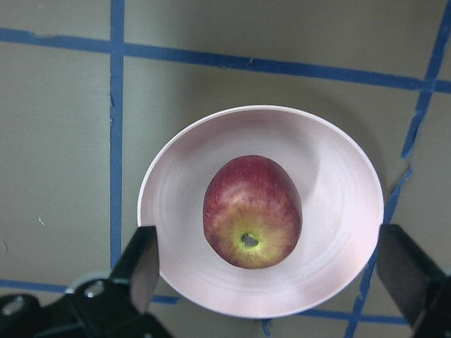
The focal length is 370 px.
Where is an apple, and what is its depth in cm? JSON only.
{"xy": [252, 208], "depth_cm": 23.6}
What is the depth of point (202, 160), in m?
0.295
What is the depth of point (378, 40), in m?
0.268
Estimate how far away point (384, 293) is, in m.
0.353
